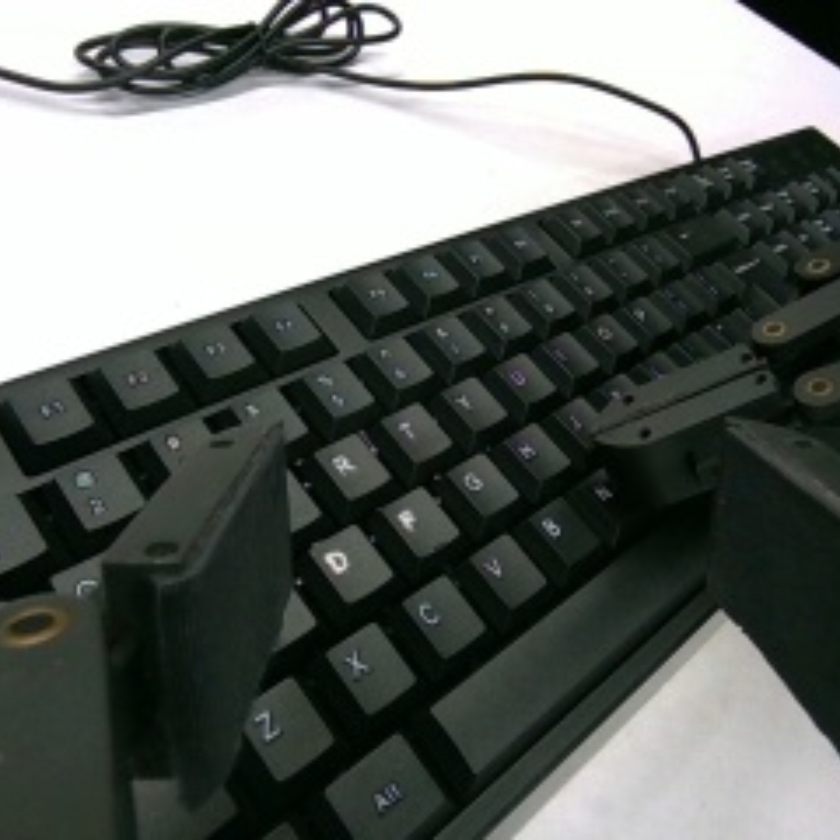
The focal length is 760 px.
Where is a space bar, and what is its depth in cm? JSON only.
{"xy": [509, 701], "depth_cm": 14.7}
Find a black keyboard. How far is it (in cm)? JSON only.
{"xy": [498, 596], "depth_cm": 15.9}
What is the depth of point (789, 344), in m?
0.178
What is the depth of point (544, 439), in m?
0.189
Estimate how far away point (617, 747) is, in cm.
16.7
